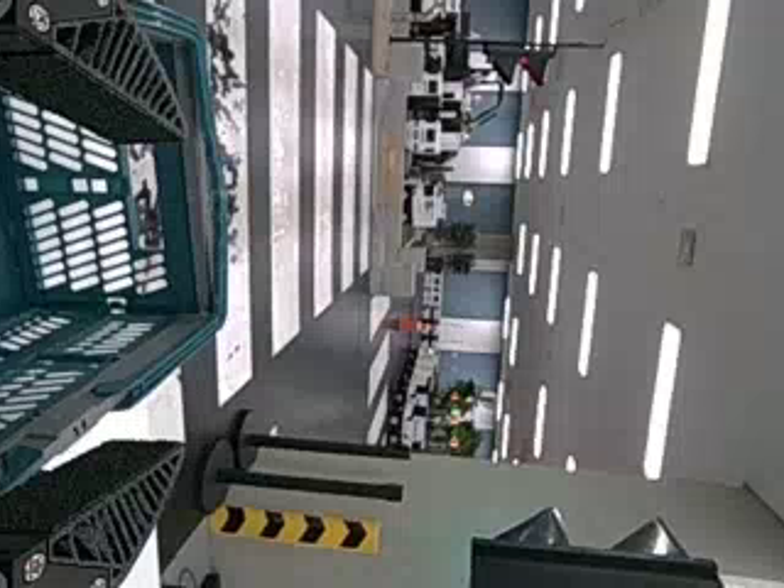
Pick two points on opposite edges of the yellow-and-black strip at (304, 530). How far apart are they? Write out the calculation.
True span: about 78.7 cm
Endpoints: (211, 520), (379, 538)
Span in pixels = sqrt((379 - 211)^2 + (538 - 520)^2) = 169 px
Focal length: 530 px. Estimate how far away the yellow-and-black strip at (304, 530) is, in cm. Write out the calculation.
Distance from the camera = focal length * true span / span in pixels = 530 * 78.7 / 169 = 246.8 cm
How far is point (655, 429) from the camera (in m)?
4.027
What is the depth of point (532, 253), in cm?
1055.2
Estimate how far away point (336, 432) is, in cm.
519.0
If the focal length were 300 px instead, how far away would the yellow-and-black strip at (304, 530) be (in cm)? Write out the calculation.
Distance from the camera = focal length * true span / span in pixels = 300 * 78.7 / 169 = 139.7 cm
